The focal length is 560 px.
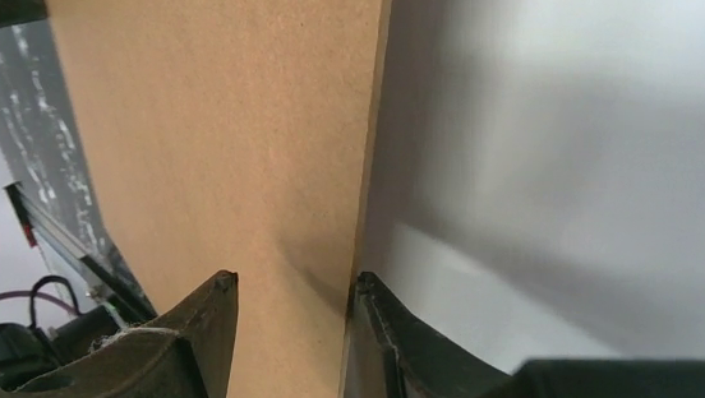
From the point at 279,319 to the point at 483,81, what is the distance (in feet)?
0.35

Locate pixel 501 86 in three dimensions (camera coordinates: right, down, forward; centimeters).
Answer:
(3.6, -2.7, 13.8)

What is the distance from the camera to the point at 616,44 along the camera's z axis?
0.381ft

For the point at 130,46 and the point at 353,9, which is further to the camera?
the point at 130,46

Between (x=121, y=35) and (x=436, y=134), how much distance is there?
156 mm

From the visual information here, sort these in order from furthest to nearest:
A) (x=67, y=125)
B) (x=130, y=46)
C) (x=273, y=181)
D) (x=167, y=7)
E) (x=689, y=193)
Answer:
(x=67, y=125) → (x=130, y=46) → (x=167, y=7) → (x=273, y=181) → (x=689, y=193)

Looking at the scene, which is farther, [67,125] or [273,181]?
[67,125]

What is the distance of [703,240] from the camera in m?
0.12

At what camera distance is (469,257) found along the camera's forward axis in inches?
6.65

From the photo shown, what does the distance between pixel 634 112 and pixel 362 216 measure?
63 millimetres

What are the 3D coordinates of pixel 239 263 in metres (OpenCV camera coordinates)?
(-0.044, 0.025, 0.210)

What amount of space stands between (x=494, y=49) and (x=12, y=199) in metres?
0.72

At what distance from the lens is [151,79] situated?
0.22m

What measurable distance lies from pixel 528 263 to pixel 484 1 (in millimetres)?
69

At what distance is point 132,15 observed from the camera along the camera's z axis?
219 mm

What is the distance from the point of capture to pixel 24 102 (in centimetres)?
46.3

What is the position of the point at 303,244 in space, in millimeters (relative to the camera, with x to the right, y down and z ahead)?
(-15, 13, 163)

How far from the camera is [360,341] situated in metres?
0.12

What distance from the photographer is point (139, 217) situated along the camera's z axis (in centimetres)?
31.1

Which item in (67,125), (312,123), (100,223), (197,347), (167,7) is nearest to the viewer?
(197,347)

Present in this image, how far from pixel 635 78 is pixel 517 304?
0.239 ft

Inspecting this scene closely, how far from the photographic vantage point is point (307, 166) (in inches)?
5.81
